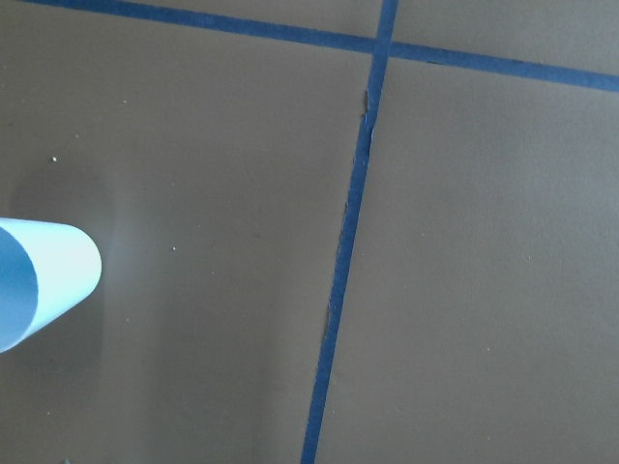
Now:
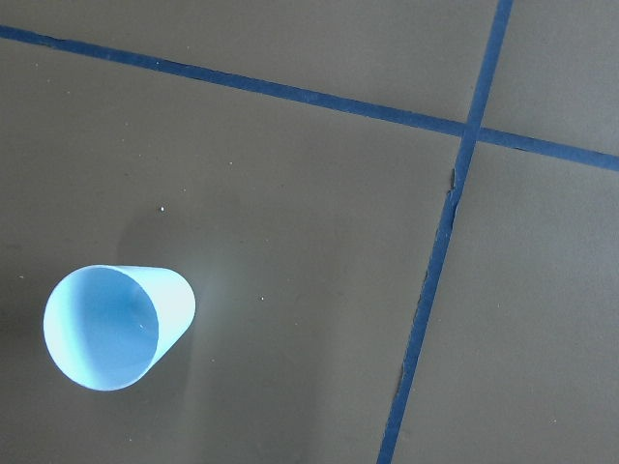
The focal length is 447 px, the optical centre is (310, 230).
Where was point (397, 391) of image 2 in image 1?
[324, 334]
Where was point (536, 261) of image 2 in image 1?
[459, 183]
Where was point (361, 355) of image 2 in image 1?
[284, 299]
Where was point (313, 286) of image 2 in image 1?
[227, 230]
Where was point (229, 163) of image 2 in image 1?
[123, 102]
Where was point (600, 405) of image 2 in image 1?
[533, 328]
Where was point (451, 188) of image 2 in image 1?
[365, 112]
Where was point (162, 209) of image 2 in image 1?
[54, 159]
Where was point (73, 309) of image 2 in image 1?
out of view
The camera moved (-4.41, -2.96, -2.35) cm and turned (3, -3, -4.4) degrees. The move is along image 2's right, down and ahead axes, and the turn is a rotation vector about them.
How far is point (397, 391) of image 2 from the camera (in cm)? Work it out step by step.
Same point in image 1: (324, 334)
Lens distortion: small
Without the rotation = (324, 334) rotated by (-3, 3, 4.4) degrees = (339, 361)
Parallax in x = 339 - 397 = -58 px
Pixels from centre = 339 - 310 = 29 px
Depth = (focal length * move right - pixels from centre * move ahead) / parallax = (447 * (-4.41) - 29 * (-2.35)) / (-58) = (-1971.27 - (-68.15)) / (-58) = -1903.12 / (-58) = 32.8 cm
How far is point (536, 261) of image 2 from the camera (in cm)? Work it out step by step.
Same point in image 1: (459, 183)
Lens distortion: small
Without the rotation = (459, 183) rotated by (-3, 3, 4.4) degrees = (487, 218)
Parallax in x = 487 - 536 = -49 px
Pixels from centre = 487 - 310 = 177 px
Depth = (focal length * move right - pixels from centre * move ahead) / parallax = (447 * (-4.41) - 177 * (-2.35)) / (-49) = (-1971.27 - (-415.95)) / (-49) = -1555.32 / (-49) = 31.7 cm
